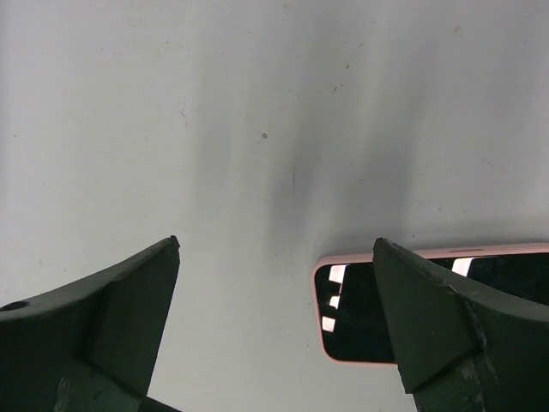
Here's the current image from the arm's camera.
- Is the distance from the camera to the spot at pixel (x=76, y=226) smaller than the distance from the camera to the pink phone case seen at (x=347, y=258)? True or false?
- False.
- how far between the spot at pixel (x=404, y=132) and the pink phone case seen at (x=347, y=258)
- Around 0.090m.
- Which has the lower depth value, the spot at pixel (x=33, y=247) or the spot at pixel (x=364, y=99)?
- The spot at pixel (x=364, y=99).
